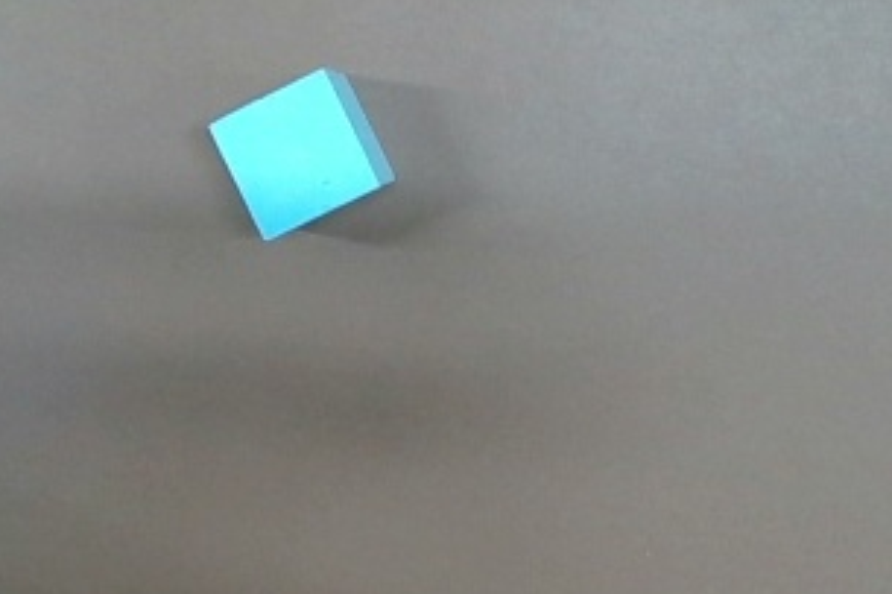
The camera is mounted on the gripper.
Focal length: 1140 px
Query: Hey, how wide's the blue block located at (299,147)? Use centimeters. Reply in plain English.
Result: Around 6.4 cm, I'd say.
